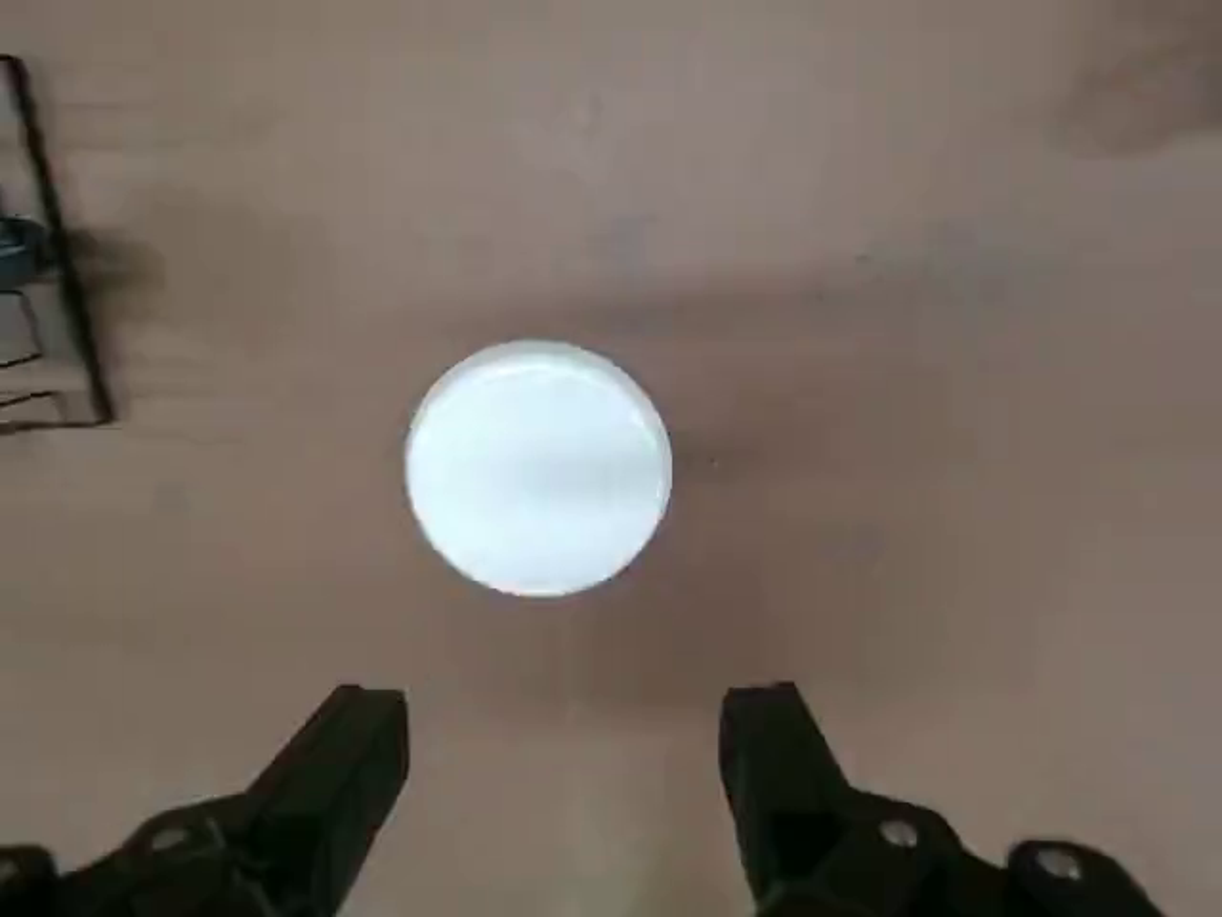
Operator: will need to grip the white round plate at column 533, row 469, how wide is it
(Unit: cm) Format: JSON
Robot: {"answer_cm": 17.9}
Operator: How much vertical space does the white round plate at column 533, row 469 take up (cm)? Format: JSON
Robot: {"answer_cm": 3.4}
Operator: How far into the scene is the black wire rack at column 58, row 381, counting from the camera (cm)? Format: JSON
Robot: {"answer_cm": 50.0}
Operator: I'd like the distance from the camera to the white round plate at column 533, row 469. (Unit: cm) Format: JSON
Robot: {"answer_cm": 48.7}
